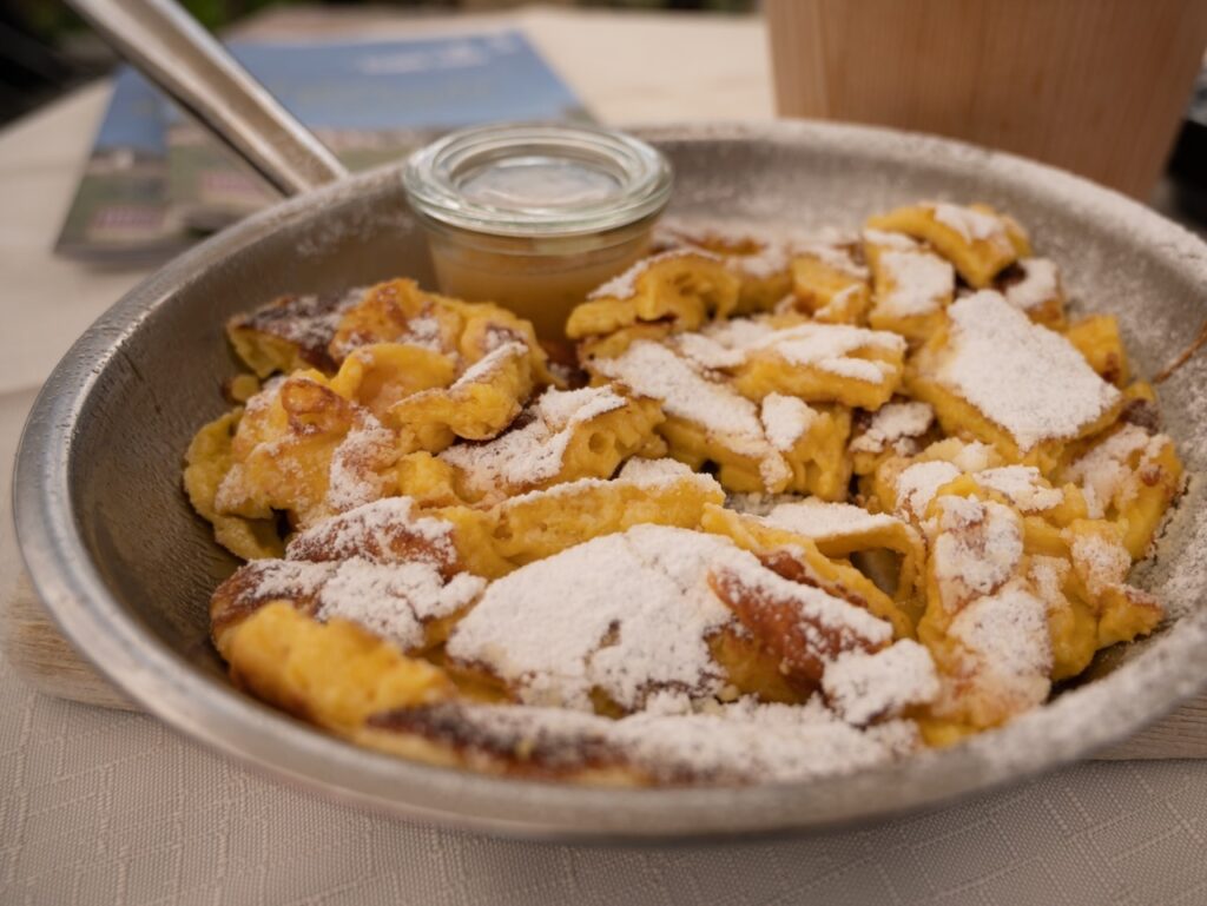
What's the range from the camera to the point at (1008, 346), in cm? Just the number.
32
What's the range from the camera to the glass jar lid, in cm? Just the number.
37
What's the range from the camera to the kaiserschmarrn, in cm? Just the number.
29
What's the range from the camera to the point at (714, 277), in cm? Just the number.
35
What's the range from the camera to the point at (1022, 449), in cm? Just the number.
30
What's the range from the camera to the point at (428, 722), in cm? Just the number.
24
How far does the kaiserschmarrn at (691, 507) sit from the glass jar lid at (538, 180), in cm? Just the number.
12
